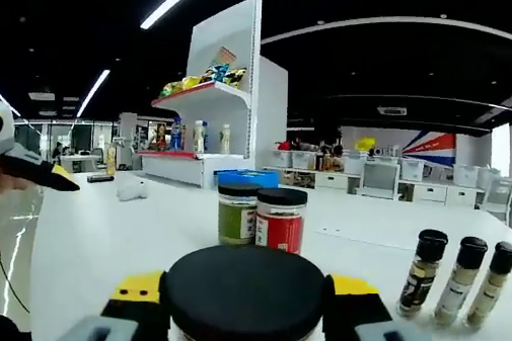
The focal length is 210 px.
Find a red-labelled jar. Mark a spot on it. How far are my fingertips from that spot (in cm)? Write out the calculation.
Where the fingertips would meet: pixel (265, 259), depth ≈ 12.8 cm
Red-labelled jar: pixel (281, 206), depth ≈ 31.9 cm
Ahead = object depth - fingertip depth = 31.9 - 12.8 = 19.1 cm
Right of the fingertips ≈ 4.0 cm
Down from the fingertips ≈ -0.3 cm
Straight-line distance = √(ahead² + right² + down²) = √(19.1² + 4.0² + (-0.3)²) = 19.5 cm
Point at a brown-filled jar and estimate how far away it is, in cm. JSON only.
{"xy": [244, 303], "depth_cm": 7.6}
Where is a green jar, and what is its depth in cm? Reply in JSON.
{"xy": [238, 197], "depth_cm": 36.8}
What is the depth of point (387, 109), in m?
5.183
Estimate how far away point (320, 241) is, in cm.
43.4
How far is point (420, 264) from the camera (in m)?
0.164
